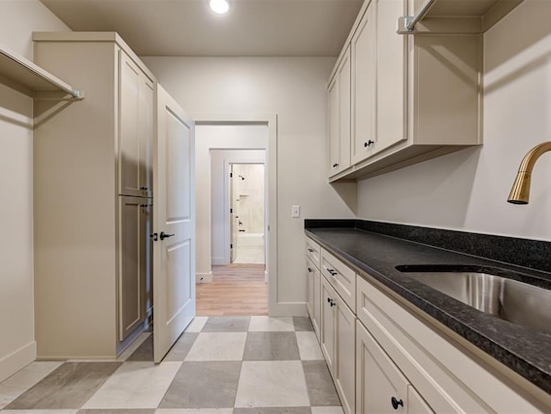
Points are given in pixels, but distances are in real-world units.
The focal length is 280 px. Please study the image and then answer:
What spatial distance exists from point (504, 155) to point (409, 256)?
55 cm

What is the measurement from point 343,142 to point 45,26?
7.95 ft

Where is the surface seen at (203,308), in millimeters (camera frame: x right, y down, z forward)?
(-789, 1116, 3080)

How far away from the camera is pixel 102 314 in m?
2.02

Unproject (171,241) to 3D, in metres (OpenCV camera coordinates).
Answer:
(-0.81, 0.27, 2.20)

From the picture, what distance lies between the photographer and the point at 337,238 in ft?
6.27

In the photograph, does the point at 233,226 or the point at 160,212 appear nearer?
the point at 160,212

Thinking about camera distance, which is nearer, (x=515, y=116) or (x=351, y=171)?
(x=515, y=116)

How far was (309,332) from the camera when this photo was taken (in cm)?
240

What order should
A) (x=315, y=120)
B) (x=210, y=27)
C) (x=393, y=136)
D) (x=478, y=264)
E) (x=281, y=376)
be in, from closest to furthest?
(x=478, y=264) → (x=393, y=136) → (x=281, y=376) → (x=210, y=27) → (x=315, y=120)

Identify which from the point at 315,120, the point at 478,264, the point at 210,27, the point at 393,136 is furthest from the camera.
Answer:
the point at 315,120

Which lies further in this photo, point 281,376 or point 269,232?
point 269,232

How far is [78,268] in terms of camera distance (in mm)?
2021

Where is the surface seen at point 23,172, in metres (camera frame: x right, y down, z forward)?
(-1.69, -0.23, 1.93)

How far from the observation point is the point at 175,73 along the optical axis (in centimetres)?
284

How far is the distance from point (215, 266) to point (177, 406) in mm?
3691

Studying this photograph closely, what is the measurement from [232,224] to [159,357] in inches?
148

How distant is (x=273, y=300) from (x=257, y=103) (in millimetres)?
1992

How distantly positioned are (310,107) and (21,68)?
217cm

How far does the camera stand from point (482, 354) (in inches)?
18.3

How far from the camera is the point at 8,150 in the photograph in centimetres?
181

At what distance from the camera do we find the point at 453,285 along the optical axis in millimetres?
1047

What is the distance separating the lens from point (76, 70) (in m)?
2.02
